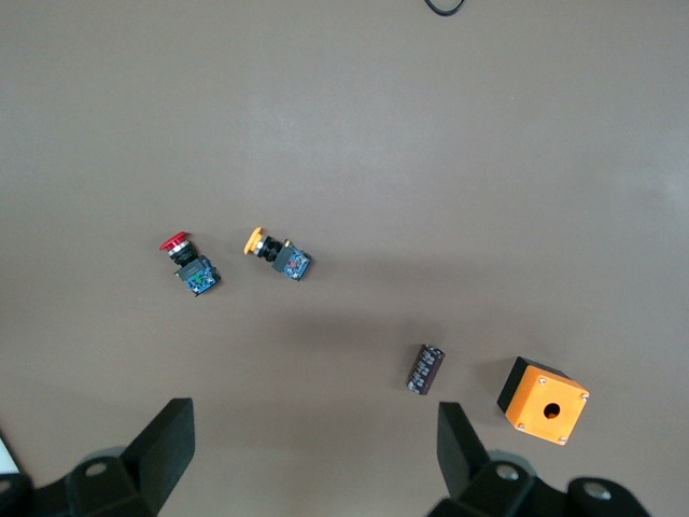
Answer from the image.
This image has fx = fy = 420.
Query: Is the orange box in excess of 0.4 meters from the lens? (yes/no)
Result: Yes.
Query: is the camera less than 0.24 meters away from the surface at 301,224
(yes/no)
Result: No.
